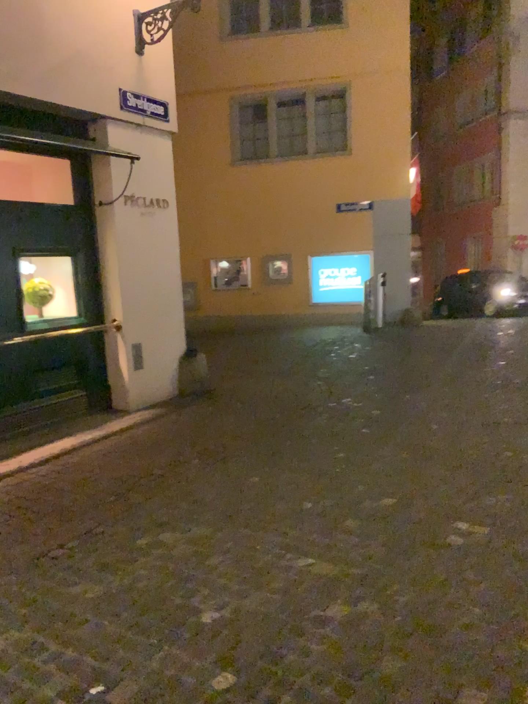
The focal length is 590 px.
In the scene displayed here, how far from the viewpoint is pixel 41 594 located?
2.87 m

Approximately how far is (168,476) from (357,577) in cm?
196

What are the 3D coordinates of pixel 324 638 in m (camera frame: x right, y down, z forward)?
(0.25, 1.19, 2.37)

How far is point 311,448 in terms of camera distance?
4.78 metres

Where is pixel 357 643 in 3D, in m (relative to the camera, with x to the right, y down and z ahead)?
(0.37, 1.18, 2.33)

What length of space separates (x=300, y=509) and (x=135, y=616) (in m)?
1.31

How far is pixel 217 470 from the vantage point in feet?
14.5

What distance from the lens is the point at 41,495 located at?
4145 mm

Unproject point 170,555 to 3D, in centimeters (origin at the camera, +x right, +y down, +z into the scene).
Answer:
(-49, 113, 314)

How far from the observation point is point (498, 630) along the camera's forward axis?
2.37 metres

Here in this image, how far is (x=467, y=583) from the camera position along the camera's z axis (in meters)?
2.70

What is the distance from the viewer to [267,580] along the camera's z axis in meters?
2.82

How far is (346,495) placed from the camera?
149 inches

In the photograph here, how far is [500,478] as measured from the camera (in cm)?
386

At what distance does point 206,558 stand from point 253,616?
597mm
